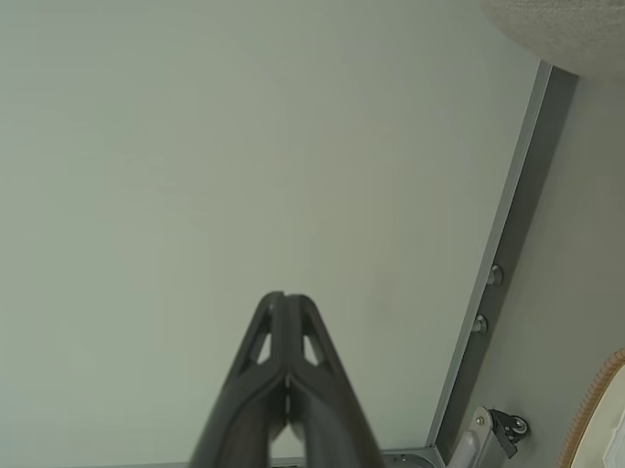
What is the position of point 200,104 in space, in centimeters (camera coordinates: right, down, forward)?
(-14.4, -16.7, 58.2)

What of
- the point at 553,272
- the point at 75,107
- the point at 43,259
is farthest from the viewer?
the point at 553,272

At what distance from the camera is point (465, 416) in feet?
3.07

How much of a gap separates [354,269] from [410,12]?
1.194 feet

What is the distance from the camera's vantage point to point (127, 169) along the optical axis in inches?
23.33

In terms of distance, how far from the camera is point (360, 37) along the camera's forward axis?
1.929 feet

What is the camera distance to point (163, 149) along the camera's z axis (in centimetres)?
59.4

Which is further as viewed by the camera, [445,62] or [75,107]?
[445,62]

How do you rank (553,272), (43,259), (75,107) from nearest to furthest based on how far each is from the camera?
(75,107), (43,259), (553,272)

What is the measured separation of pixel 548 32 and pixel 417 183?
0.40 m

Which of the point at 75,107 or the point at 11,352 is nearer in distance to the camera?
the point at 75,107

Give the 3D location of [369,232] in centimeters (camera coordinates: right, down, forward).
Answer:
(8.7, -0.1, 70.2)

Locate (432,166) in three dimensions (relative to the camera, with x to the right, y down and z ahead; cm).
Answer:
(17.3, -9.6, 67.7)

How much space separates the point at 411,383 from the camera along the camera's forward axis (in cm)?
85.5

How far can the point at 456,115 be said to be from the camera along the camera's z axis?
651mm

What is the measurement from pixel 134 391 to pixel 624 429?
0.69m

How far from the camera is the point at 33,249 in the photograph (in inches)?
23.89

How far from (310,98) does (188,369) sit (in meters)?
0.48

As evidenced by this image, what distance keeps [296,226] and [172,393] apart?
0.38 metres

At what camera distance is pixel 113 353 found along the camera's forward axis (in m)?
0.70

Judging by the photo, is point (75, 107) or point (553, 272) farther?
point (553, 272)

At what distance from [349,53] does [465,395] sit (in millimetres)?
703

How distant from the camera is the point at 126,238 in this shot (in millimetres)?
629
